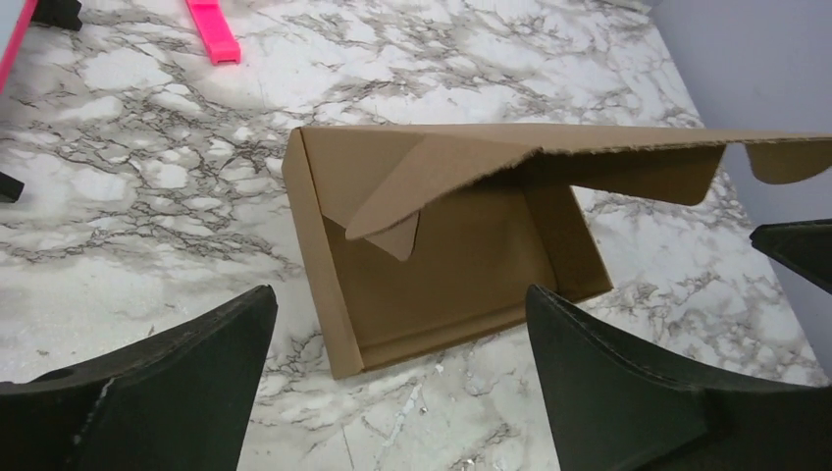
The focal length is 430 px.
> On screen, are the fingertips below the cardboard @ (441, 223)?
Yes.
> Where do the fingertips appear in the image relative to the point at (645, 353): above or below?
In the image, the fingertips are above the point at (645, 353).
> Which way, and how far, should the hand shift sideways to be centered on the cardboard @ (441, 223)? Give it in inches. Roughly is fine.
1 in to the right, approximately.
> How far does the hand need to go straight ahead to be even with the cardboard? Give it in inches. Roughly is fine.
Around 8 in forward.
